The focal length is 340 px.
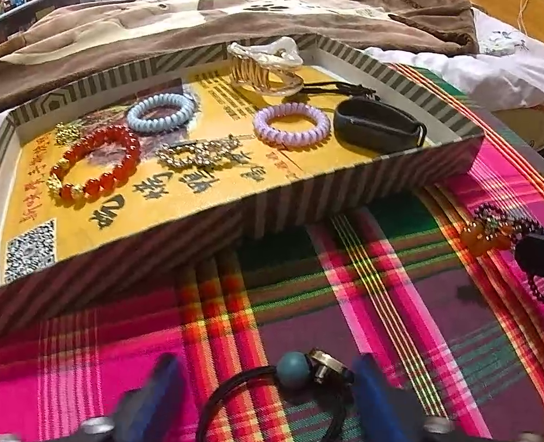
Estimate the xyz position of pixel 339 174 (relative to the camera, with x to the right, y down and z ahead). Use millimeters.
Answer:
(30, -22, 149)

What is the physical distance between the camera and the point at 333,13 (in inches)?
35.23

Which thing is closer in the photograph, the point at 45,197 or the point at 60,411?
the point at 60,411

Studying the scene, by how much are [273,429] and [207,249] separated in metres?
0.082

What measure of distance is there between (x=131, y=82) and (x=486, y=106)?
2.434 ft

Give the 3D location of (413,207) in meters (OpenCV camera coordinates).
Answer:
(0.083, -0.010, 0.184)

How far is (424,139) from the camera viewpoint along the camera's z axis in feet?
0.781

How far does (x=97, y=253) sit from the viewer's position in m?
0.116

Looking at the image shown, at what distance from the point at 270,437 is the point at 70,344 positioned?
9.5cm

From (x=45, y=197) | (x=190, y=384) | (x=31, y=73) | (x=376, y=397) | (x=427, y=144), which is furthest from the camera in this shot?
(x=31, y=73)

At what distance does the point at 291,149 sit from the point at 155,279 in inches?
4.68

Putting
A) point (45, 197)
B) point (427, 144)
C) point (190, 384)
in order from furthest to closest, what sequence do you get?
point (427, 144)
point (45, 197)
point (190, 384)

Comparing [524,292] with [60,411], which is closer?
[60,411]

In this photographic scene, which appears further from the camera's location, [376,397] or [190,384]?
[190,384]

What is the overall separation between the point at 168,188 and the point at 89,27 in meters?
0.810

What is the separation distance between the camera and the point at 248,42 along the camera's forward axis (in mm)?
310

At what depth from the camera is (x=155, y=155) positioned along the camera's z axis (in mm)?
208

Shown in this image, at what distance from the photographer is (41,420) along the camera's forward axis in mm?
95

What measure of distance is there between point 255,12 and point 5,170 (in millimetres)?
786

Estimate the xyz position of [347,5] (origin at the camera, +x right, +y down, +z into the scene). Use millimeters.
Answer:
(295, -877, 1118)

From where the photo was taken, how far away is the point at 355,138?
0.704 ft

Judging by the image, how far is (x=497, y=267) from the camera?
0.507 feet

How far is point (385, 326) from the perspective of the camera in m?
0.131
